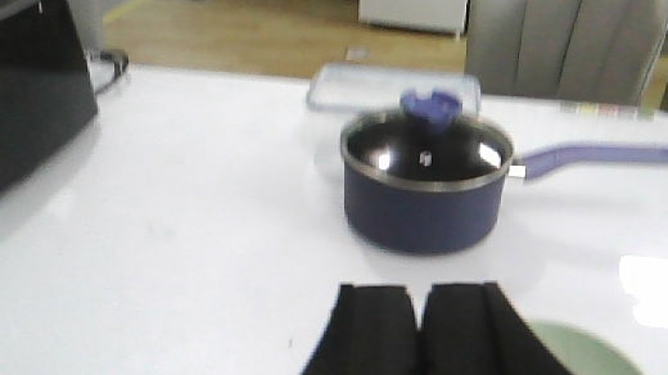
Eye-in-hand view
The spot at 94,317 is 0mm above the table.
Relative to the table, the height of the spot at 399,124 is 98mm.
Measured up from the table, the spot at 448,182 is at 91mm.
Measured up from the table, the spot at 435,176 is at 93mm.
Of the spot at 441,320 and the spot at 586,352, the spot at 441,320 is higher.
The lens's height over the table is 393mm.
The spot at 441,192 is 86mm above the table.
